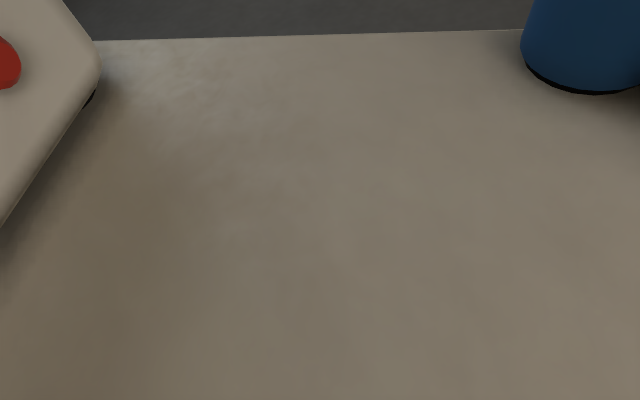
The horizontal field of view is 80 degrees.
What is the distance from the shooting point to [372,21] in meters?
1.688

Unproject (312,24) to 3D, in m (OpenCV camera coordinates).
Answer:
(-0.034, -0.797, 1.750)

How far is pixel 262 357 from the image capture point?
10.74 inches

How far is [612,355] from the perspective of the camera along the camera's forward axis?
0.238 m

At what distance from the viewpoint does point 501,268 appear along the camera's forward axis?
0.278m

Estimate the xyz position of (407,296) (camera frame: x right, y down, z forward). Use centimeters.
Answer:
(6.3, 7.0, 27.8)

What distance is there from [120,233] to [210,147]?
0.382 feet

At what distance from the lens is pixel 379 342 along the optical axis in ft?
0.870

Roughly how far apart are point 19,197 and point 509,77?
1.623 ft

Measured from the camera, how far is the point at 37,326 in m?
0.316

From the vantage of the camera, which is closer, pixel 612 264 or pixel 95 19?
pixel 612 264

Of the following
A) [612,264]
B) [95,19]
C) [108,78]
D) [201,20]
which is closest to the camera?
[612,264]

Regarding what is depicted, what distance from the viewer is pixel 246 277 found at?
30.8 centimetres

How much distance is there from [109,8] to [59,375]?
7.923 feet

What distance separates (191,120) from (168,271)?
0.174m

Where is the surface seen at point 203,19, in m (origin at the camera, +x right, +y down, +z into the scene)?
(-0.582, -0.902, 1.925)

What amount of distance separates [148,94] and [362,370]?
15.11 inches

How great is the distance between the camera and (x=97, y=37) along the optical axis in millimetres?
2004

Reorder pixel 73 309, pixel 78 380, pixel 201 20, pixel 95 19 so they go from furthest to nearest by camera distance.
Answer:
pixel 95 19 → pixel 201 20 → pixel 73 309 → pixel 78 380

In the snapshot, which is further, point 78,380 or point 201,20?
point 201,20

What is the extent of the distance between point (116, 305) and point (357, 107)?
0.280 m

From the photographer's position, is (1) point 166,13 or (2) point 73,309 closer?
(2) point 73,309

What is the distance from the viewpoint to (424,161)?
13.29 inches
